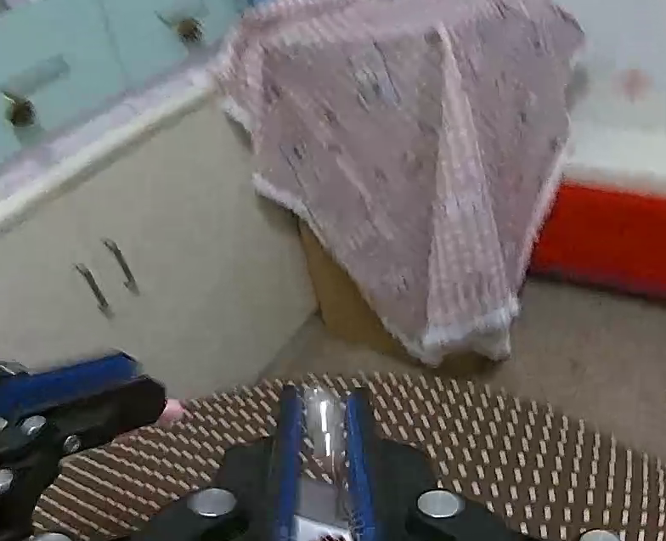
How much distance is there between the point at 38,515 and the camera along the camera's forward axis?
326 mm

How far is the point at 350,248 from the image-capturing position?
3.741 feet

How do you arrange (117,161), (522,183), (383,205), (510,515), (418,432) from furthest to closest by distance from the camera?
(522,183) → (383,205) → (117,161) → (418,432) → (510,515)

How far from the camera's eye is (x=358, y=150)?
99.6cm

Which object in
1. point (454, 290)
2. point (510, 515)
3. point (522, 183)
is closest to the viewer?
point (510, 515)

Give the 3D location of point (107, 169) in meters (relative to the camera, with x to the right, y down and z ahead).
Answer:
(-0.383, -0.173, 0.828)

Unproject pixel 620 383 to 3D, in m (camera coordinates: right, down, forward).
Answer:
(0.691, 0.268, 1.108)

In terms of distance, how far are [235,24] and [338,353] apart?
872 millimetres

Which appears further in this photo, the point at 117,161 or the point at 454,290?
the point at 454,290

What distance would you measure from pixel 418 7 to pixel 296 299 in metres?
0.773

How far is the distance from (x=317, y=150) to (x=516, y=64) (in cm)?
47.6

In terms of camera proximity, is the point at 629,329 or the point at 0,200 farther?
the point at 629,329

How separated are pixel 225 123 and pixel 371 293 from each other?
0.484 m

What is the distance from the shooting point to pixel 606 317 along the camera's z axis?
127.9cm

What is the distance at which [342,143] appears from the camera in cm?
101.4

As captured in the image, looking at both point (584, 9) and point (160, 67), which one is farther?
point (584, 9)

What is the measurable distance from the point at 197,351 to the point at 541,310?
2.948ft

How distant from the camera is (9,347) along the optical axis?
28.32 inches

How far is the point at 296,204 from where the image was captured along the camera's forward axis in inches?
45.75

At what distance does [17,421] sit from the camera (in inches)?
5.10

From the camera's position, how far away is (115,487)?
0.343m

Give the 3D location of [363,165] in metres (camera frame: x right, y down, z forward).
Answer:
(0.059, -0.204, 1.008)

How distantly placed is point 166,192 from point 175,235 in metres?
0.088
